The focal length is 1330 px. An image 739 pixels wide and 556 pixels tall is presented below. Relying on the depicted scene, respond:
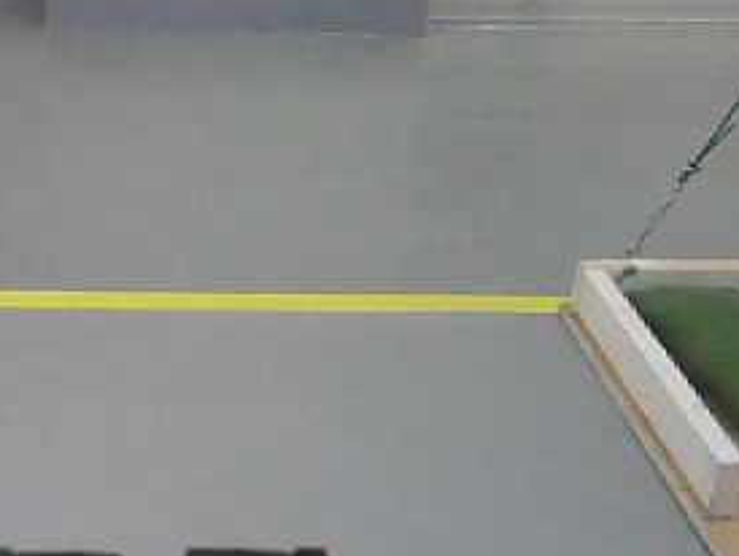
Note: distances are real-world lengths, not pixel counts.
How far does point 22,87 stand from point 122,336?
1.09m

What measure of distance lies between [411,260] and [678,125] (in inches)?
36.16

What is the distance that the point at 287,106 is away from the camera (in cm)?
281.8

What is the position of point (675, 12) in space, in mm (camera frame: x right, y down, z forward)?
(761, -673, 3581)

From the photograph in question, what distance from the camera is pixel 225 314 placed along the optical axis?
199.2 centimetres

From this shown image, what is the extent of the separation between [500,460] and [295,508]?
0.945 feet

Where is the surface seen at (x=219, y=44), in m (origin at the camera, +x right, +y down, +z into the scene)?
(-0.352, -0.552, 3.145)

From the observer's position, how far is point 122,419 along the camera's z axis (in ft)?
5.63

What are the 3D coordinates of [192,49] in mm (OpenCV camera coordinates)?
(-411, -535, 3110)

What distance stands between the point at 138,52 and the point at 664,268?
1.47m

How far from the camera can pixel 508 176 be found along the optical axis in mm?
2575

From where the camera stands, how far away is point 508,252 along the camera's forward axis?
7.486 ft

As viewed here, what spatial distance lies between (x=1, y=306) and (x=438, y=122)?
3.776 ft

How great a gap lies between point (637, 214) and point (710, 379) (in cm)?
66.6

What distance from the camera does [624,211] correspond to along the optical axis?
2.46m

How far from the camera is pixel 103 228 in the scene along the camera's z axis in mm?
2219

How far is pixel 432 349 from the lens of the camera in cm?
196.0

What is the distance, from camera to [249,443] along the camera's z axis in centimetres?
169.5
